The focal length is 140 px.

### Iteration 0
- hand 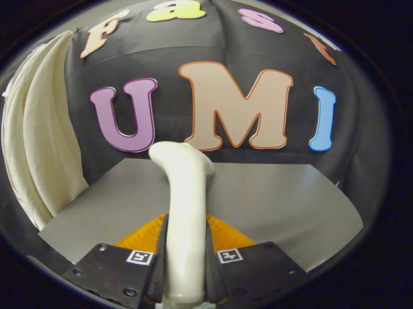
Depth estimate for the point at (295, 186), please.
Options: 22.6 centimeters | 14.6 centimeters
22.6 centimeters
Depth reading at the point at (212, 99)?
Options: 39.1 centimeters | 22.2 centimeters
39.1 centimeters
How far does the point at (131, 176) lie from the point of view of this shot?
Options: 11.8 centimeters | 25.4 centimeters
25.4 centimeters

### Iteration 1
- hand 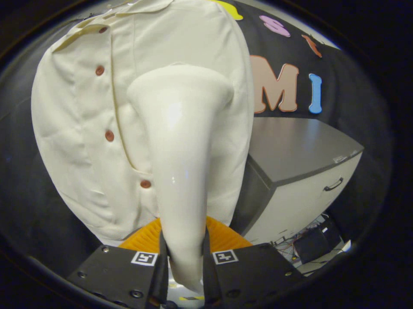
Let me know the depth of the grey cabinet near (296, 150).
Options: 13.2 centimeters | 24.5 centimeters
24.5 centimeters
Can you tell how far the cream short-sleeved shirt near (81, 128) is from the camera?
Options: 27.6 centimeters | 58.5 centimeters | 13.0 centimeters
13.0 centimeters
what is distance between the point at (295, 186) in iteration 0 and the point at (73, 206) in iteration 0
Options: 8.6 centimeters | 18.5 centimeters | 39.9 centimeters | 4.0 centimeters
39.9 centimeters

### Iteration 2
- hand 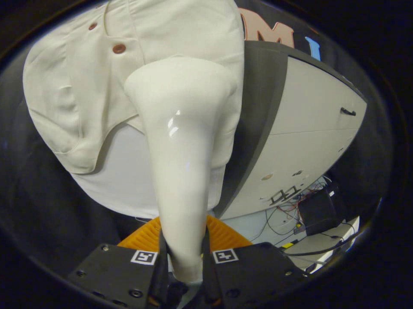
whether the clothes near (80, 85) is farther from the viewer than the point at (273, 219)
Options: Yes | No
No
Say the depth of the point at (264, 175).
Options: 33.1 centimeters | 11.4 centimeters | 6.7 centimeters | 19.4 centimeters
33.1 centimeters
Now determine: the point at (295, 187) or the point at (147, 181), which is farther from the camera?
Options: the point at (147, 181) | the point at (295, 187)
the point at (295, 187)
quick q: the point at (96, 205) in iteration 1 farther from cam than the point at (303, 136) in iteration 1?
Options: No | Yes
No
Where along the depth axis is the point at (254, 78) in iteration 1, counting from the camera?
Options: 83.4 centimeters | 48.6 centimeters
48.6 centimeters
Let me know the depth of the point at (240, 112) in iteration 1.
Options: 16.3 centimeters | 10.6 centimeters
16.3 centimeters
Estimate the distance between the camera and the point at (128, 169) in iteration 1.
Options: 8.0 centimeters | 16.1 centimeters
16.1 centimeters
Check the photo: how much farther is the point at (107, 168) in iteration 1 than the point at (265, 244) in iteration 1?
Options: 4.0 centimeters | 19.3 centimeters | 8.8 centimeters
8.8 centimeters
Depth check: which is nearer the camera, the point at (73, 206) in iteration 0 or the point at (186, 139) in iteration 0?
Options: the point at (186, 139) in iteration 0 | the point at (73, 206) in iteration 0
the point at (73, 206) in iteration 0
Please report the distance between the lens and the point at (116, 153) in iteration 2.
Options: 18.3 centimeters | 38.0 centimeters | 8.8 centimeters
18.3 centimeters
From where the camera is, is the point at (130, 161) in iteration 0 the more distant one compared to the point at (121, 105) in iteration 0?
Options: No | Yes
No
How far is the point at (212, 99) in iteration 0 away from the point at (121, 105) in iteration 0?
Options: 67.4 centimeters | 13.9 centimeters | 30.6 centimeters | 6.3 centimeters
30.6 centimeters
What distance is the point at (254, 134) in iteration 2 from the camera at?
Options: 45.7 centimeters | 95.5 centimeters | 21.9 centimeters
21.9 centimeters
